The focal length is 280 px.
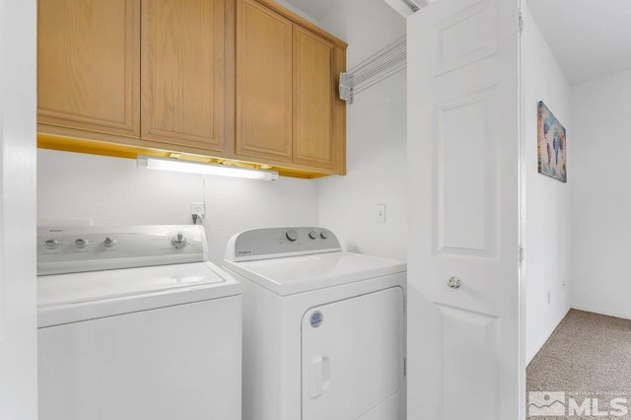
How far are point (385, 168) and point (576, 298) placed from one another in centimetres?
353

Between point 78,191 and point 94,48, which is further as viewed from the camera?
point 78,191

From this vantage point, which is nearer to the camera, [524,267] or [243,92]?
[524,267]

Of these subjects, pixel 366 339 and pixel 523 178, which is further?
pixel 366 339

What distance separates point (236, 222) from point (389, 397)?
1395mm

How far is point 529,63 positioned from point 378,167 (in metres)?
1.67

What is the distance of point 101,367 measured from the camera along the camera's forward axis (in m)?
0.80

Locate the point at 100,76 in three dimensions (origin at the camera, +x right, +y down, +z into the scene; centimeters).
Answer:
(-94, -59, 122)

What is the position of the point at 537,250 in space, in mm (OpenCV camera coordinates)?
(1993, 367, 2494)

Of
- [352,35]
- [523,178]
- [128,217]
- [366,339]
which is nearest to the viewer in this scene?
[523,178]

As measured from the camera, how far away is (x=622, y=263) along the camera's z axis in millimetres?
3180

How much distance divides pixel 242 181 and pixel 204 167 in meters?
0.37

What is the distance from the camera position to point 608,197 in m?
3.25

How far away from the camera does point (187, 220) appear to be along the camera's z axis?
1.77 m

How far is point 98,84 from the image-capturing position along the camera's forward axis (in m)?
1.22

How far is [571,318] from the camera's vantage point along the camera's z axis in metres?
3.17

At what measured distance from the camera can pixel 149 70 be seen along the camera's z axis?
1.33 meters

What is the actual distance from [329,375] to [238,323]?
46 centimetres

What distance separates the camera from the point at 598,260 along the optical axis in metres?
3.33

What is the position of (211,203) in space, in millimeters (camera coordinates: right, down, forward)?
(-697, -43, 1864)

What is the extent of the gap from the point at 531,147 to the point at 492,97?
171 cm

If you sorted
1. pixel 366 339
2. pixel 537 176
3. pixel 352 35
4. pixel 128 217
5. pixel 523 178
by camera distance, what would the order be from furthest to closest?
pixel 537 176 > pixel 352 35 > pixel 128 217 > pixel 366 339 > pixel 523 178

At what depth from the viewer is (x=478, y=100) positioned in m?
1.15
